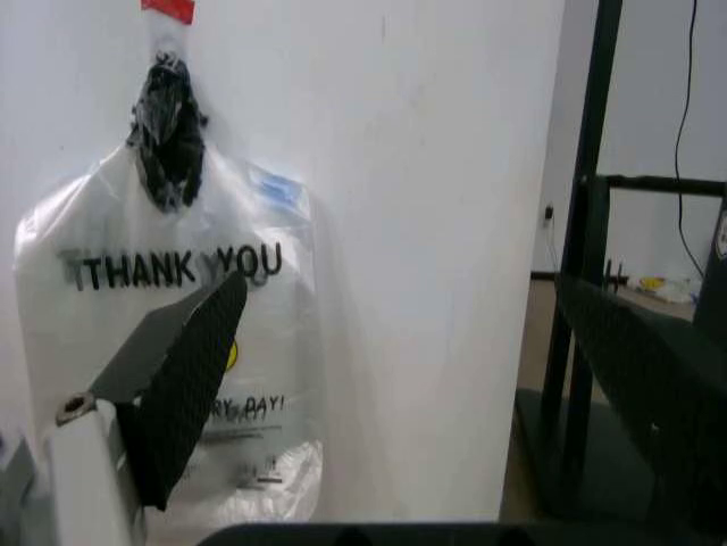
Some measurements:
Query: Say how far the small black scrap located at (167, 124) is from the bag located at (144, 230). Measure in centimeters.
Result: 9.9
